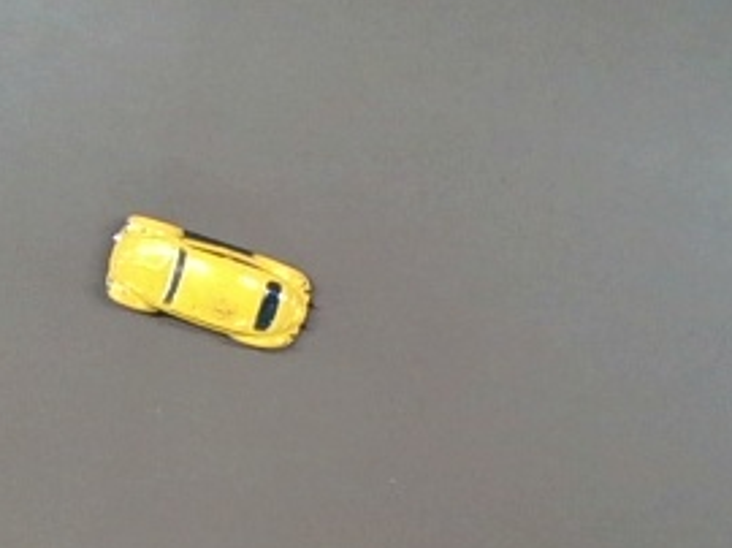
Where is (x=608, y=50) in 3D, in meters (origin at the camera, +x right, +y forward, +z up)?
(0.122, 0.577, 0.113)

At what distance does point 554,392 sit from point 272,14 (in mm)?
249

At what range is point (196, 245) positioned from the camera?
1.790 feet

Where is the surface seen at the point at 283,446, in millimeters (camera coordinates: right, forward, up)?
(-46, 572, -95)

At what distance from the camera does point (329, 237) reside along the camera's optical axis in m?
0.57

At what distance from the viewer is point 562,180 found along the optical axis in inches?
22.73

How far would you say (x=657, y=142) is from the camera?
0.58 metres

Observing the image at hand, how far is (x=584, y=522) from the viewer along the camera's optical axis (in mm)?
585

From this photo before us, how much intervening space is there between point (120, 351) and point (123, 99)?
0.13 m

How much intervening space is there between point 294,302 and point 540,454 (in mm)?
160

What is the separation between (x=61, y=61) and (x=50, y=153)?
0.05 m

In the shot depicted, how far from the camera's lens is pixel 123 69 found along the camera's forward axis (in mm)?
560

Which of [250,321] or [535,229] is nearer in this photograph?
[250,321]

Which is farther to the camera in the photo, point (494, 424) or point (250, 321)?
point (494, 424)

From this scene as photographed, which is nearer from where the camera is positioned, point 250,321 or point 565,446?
point 250,321

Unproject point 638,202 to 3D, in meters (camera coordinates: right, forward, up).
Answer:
(0.141, 0.581, 0.036)

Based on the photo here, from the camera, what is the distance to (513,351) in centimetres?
57.9

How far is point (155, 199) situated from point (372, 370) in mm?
149

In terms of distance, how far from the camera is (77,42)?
55.7 cm

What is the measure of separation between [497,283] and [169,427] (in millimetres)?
194

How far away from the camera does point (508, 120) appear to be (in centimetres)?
57.4
